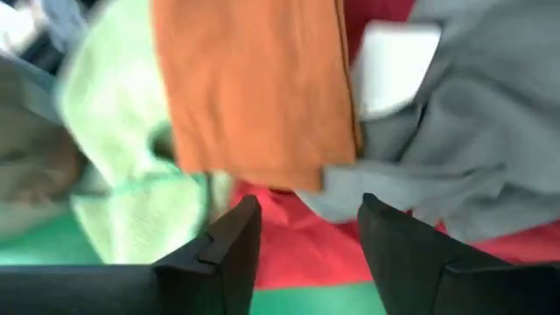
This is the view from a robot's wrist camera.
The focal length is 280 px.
### I need to know whether the pale green towel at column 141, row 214 is less than 6.7 cm from the hand's fingertips. Answer yes or no.
no

